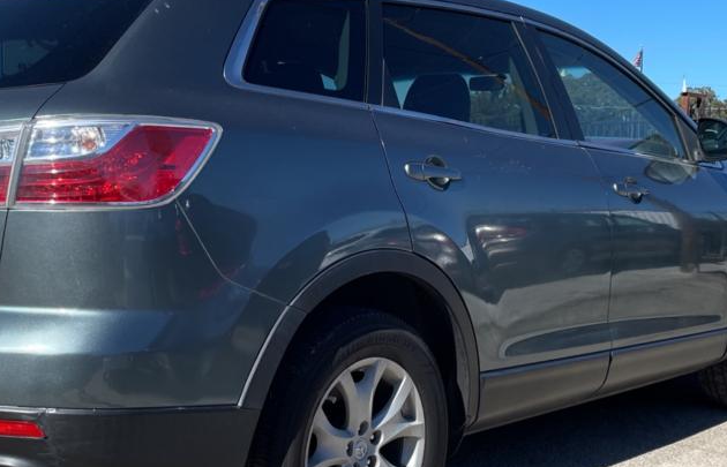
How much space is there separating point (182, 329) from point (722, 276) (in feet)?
10.3

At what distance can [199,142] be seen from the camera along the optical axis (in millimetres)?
2895

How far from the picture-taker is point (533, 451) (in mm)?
5026

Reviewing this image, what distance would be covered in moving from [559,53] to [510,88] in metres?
0.52

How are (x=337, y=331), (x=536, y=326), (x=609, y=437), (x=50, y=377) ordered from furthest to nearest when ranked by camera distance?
(x=609, y=437)
(x=536, y=326)
(x=337, y=331)
(x=50, y=377)

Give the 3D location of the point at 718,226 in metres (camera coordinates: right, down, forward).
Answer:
(1.58, -0.03, 5.12)

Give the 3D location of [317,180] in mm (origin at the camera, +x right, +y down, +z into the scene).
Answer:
(-126, -146, 3161)

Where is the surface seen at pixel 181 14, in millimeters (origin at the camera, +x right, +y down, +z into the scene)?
(-502, -604, 3170)

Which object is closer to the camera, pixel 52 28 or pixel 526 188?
pixel 52 28

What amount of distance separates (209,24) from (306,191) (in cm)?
55

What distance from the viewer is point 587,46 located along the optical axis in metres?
4.96

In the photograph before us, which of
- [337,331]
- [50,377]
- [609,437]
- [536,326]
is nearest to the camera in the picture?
[50,377]

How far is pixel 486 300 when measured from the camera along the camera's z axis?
3.69m

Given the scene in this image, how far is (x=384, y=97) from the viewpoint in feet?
12.0

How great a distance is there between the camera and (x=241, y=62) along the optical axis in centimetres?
322

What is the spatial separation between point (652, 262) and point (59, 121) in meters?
2.66

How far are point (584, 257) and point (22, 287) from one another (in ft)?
7.11

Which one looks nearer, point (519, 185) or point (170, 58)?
point (170, 58)

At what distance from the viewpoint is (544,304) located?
13.0 feet

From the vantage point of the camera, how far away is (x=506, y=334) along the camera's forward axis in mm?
3786

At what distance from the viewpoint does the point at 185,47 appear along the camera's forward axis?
3.10 metres

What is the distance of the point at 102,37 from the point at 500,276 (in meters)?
1.49

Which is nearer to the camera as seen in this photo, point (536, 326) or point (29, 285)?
point (29, 285)
